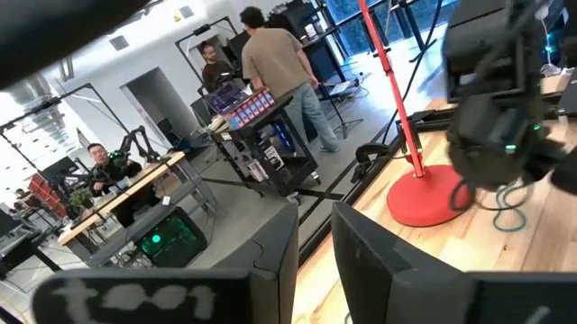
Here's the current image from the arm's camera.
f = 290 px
Operator: So how much further back is the surface at column 114, row 92 than the surface at column 271, row 243, then? In m, please.
Robot: Close to 4.41 meters.
Operator: So how much further back is the surface at column 320, row 25 than the surface at column 380, row 124, then? In m, please.
Robot: Close to 1.20 meters.
Operator: So how much further back is the surface at column 285, row 180 than the surface at column 480, row 40, then? In m, please.
Robot: Close to 2.24 meters.
Operator: Depth to the surface at column 71, row 217, please. In m, please.
Robot: I'd say 2.71 meters.
Operator: Quick check: how far is the surface at column 480, row 40 from the surface at column 285, row 180? In m, please.
Robot: Roughly 2.27 meters in a straight line.
Operator: Measure the surface at column 380, row 124 to the surface at column 271, row 243, straight line. In m, please.
Robot: The distance is about 3.19 meters.
Operator: dist the surface at column 114, row 92 to the surface at column 71, row 217? In m, please.
Robot: They're about 2.49 meters apart.
